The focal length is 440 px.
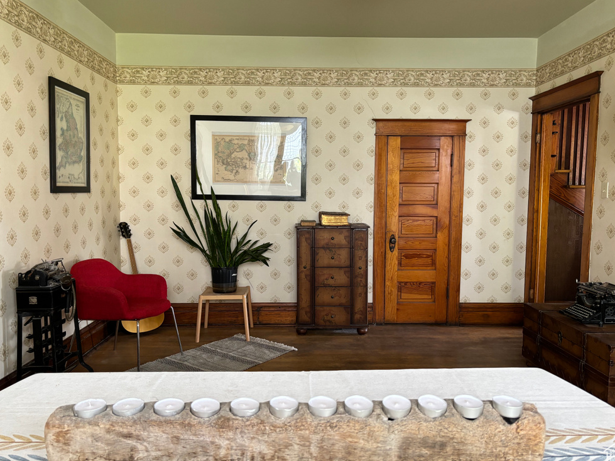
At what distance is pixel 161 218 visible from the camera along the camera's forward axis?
191 inches

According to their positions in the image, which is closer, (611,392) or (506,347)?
(611,392)

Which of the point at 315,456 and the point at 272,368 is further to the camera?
the point at 272,368

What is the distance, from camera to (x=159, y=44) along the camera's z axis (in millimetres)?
4713

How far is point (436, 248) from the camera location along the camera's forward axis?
496 cm

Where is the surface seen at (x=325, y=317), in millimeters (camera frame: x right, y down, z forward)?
(191, 909, 4564)

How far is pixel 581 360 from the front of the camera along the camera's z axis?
292 centimetres

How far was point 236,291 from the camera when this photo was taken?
4470 mm

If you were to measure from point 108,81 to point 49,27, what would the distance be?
1061 mm

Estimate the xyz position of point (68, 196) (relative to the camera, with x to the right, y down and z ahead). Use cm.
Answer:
(-206, -29, 378)

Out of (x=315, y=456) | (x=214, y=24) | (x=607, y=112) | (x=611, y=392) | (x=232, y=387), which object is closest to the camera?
(x=315, y=456)

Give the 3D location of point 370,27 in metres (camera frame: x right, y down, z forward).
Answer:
(0.64, -2.07, 4.44)

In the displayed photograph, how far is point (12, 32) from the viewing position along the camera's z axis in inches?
119

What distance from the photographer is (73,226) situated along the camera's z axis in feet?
12.7

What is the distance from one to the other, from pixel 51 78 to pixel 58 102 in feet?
0.64

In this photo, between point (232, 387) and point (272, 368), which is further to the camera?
point (272, 368)

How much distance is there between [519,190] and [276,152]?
277 cm

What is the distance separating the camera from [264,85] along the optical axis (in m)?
4.78

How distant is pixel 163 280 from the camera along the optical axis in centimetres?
408

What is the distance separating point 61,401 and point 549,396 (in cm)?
133

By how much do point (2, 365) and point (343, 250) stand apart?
2.97 m

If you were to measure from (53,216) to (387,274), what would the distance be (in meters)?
3.35

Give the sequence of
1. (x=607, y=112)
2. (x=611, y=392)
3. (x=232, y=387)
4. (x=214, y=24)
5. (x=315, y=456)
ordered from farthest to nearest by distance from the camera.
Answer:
(x=214, y=24), (x=607, y=112), (x=611, y=392), (x=232, y=387), (x=315, y=456)
